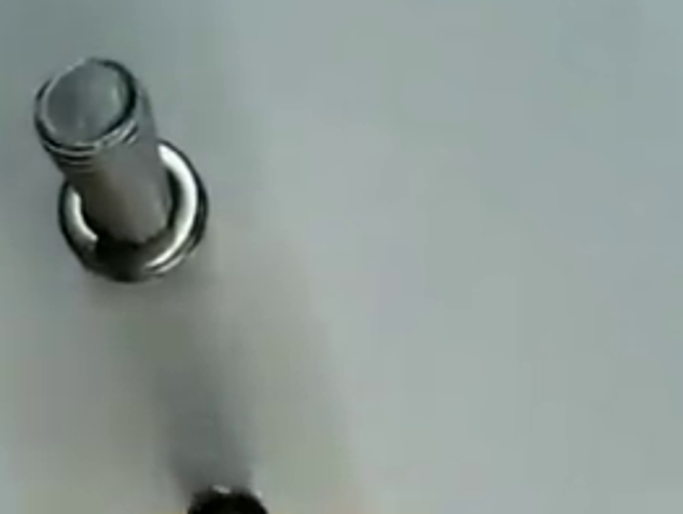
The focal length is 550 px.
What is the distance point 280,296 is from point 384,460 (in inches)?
2.05

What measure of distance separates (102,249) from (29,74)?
75 millimetres

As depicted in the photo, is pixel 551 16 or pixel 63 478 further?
pixel 551 16

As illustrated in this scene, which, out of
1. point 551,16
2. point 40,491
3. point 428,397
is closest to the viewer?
point 40,491

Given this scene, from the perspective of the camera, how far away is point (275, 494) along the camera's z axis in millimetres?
132

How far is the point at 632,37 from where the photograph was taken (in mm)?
207

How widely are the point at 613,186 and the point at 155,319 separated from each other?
15.9 centimetres

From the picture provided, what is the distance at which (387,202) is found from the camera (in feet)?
0.522

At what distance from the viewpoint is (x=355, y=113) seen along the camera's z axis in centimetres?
16.5

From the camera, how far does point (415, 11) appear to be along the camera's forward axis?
7.15 inches

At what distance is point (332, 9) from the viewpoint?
0.572ft

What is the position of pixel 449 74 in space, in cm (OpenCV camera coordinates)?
(3.8, -6.0, 17.7)

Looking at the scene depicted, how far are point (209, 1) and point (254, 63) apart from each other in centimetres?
3.0

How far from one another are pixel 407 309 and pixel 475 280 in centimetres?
2.3

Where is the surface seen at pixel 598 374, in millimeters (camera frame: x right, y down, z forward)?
(84, 35, 161)

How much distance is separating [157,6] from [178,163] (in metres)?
0.070

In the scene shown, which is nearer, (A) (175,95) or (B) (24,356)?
(B) (24,356)

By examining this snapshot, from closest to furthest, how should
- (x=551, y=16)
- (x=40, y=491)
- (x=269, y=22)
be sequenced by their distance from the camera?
(x=40, y=491), (x=269, y=22), (x=551, y=16)

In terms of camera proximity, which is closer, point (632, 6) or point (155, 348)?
point (155, 348)

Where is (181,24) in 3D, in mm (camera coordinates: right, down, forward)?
(-48, -76, 162)

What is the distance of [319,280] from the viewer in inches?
5.85

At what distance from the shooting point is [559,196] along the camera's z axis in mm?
173

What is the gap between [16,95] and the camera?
0.144 metres
